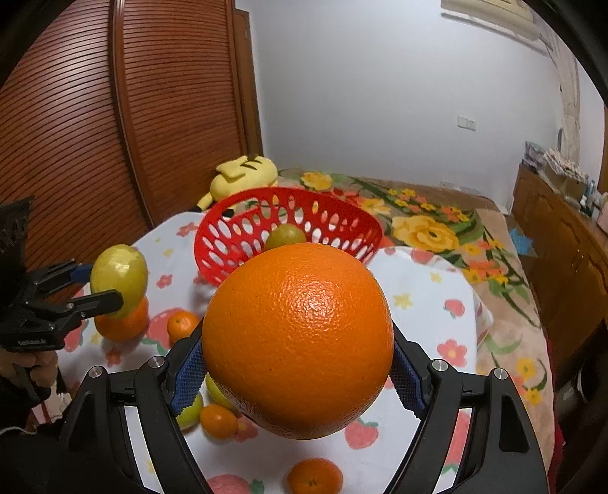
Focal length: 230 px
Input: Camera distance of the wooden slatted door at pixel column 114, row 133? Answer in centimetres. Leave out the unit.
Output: 60
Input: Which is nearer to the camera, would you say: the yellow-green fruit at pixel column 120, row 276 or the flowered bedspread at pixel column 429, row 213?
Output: yellow-green fruit
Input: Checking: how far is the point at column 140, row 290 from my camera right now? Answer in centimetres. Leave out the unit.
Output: 17
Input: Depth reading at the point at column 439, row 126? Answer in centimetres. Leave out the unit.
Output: 146
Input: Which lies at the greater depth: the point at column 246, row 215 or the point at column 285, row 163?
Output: point at column 285, row 163
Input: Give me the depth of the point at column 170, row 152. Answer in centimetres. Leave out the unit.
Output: 84
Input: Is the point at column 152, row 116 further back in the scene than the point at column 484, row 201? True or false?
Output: False
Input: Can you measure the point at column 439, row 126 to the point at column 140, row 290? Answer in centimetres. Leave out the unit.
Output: 212
